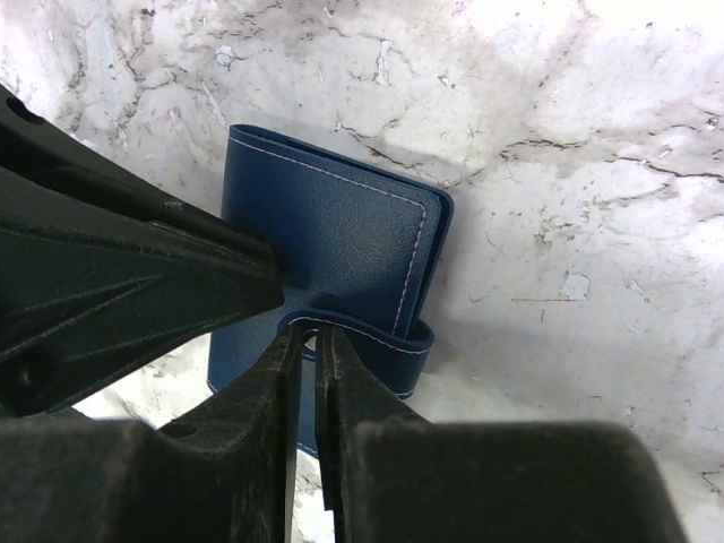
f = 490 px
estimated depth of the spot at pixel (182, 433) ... 6.9 centimetres
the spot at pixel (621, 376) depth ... 13.3 centimetres
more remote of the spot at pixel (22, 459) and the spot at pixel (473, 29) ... the spot at pixel (473, 29)
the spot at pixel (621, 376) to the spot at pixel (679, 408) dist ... 1.5 centimetres
